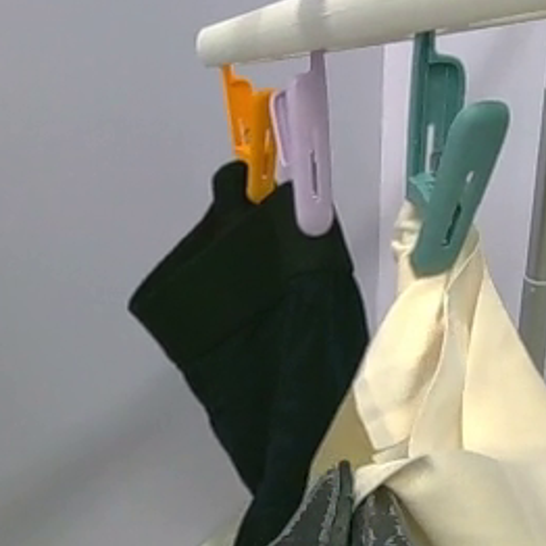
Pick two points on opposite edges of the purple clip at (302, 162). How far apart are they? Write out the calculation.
True size: about 5.9 cm
Endpoints: (298, 76), (306, 233)
Size in the image = sqrt((306 - 298)^2 + (233 - 76)^2) = 157 px
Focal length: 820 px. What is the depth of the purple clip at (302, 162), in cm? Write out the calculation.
Distance = focal length * true size / size in the image = 820 * 5.9 / 157 = 30.8 cm
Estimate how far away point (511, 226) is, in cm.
74.4
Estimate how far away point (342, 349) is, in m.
0.346
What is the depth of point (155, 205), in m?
0.560
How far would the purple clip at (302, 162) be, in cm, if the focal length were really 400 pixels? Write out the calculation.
Distance = focal length * true size / size in the image = 400 * 5.9 / 157 = 15.0 cm
